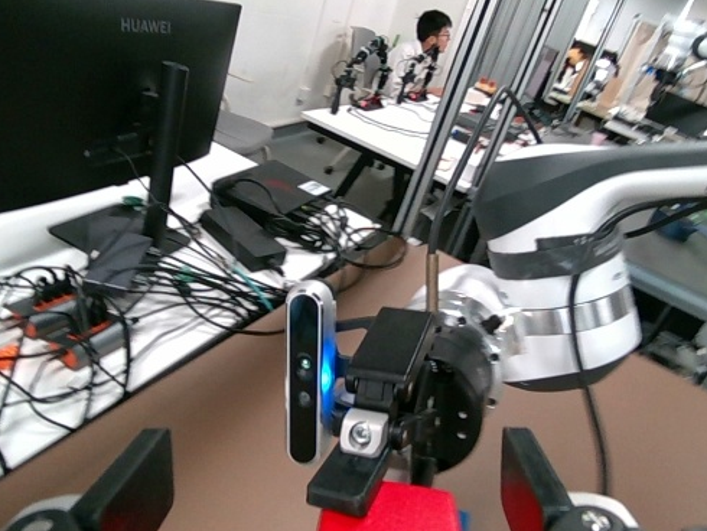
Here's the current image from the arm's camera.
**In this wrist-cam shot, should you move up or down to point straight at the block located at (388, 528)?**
down

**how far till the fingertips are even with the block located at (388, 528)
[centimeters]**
7.7 cm

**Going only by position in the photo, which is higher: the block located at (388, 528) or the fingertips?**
the fingertips

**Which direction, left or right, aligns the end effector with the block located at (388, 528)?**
right

